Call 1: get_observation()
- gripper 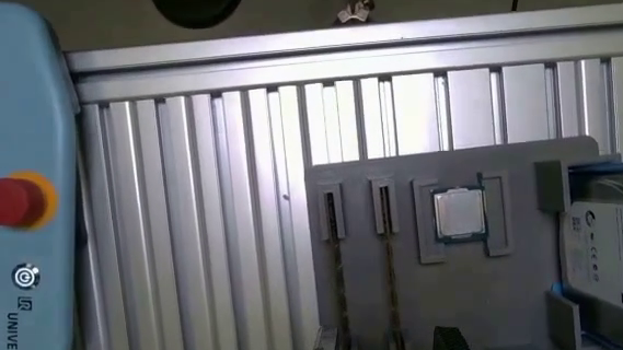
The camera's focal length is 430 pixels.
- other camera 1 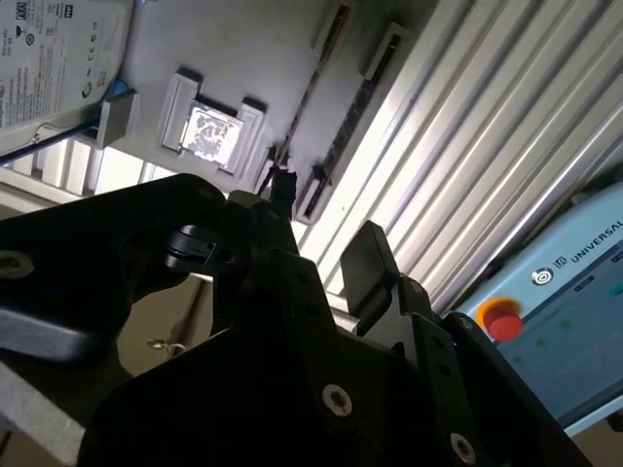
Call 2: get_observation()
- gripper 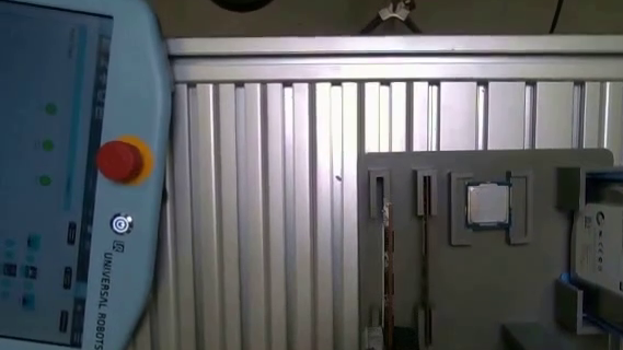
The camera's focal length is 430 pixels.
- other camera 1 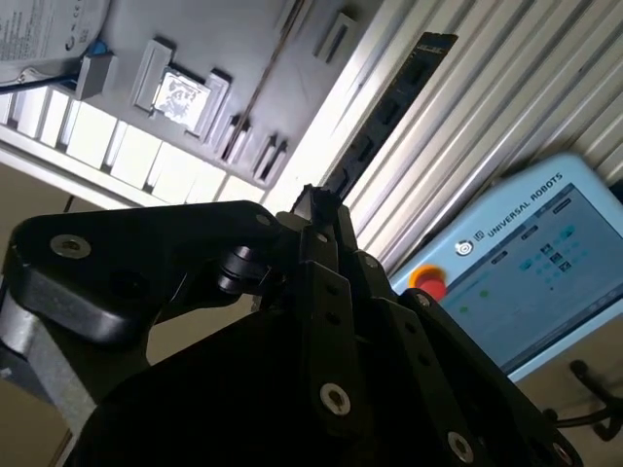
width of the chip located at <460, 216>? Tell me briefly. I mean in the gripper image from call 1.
The breadth of the chip located at <460, 216> is about 3.4 centimeters.
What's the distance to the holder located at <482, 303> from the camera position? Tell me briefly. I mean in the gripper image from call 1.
From the lens, the holder located at <482, 303> is about 30.7 centimeters away.
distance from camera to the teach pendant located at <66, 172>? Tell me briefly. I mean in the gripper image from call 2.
The estimated depth of the teach pendant located at <66, 172> from the camera is 33.1 centimeters.
